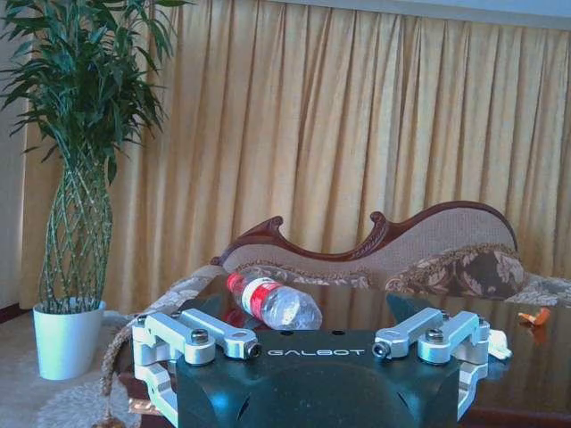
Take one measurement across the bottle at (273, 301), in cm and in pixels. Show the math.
Physical size ≈ 5.9 cm
Edge pixels: (265, 323), (281, 284)
Size in pixels = sqrt((281 - 265)^2 + (323 - 284)^2) = 42 px
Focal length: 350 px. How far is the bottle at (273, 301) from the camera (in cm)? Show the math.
Depth = focal length * physical size / size in pixels = 350 * 5.9 / 42 = 49.2 cm
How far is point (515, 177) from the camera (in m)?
2.50
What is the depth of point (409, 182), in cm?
250.3
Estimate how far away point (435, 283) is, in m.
1.69
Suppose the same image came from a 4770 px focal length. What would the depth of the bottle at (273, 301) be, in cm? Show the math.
Depth = focal length * physical size / size in pixels = 4770 * 5.9 / 42 = 670.1 cm
